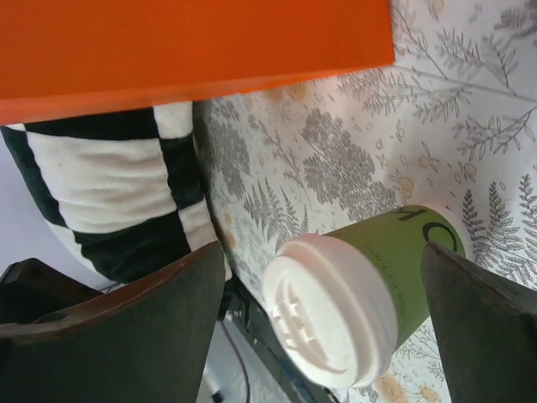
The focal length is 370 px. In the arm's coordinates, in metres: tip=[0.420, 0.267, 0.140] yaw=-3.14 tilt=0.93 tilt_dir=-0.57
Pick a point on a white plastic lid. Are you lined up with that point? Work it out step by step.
White plastic lid: pixel (329, 306)
Going straight down, the gripper lands at: (481, 173)
Offset right in the picture ~ -0.005 m
Offset up in the picture ~ -0.039 m
Picture right, in the arm's axes = (cos(yaw), sin(yaw)) = (cos(-3.14), sin(-3.14)) = (-1.000, -0.002)
Picture up, in the arm's axes = (-sin(yaw), cos(yaw)) = (0.002, -1.000)
Move = offset right * picture right + offset up * picture up = -0.005 * (-1.000, -0.002) + (-0.039) * (0.002, -1.000) = (0.005, 0.039) m
Goal = tip + move = (0.420, 0.267) + (0.005, 0.039) = (0.425, 0.306) m
Distance to move = sqrt(0.005**2 + 0.039**2) = 0.039 m
Lined up (within 0.02 m)? 0.039 >= 0.02, so no
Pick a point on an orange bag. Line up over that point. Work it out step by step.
Orange bag: pixel (69, 54)
Going straight down, the gripper lands at: (481, 173)
Offset right in the picture ~ -0.071 m
Offset up in the picture ~ 0.072 m
Picture right, in the arm's axes = (cos(yaw), sin(yaw)) = (cos(-3.14), sin(-3.14)) = (-1.000, -0.002)
Picture up, in the arm's axes = (-sin(yaw), cos(yaw)) = (0.002, -1.000)
Move = offset right * picture right + offset up * picture up = -0.071 * (-1.000, -0.002) + 0.072 * (0.002, -1.000) = (0.071, -0.072) m
Goal = tip + move = (0.420, 0.267) + (0.071, -0.072) = (0.491, 0.195) m
Distance to move = sqrt(0.071**2 + (-0.072)**2) = 0.101 m
Already lined up (within 0.02 m)? 0.101 >= 0.02, so no
